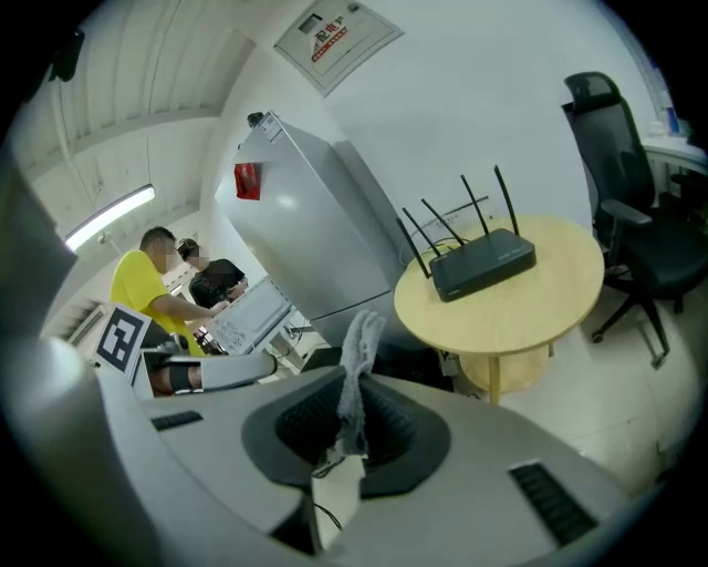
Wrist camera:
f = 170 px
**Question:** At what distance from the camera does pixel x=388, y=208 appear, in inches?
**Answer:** approx. 38.3 in

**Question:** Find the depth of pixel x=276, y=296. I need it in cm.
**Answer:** approx. 93.4 cm

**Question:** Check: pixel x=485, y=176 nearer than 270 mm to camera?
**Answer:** no

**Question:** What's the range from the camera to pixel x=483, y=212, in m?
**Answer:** approx. 0.577 m

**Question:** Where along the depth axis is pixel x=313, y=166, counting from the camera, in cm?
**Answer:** approx. 50.7 cm

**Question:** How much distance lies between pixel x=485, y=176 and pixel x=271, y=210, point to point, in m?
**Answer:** approx. 0.902 m

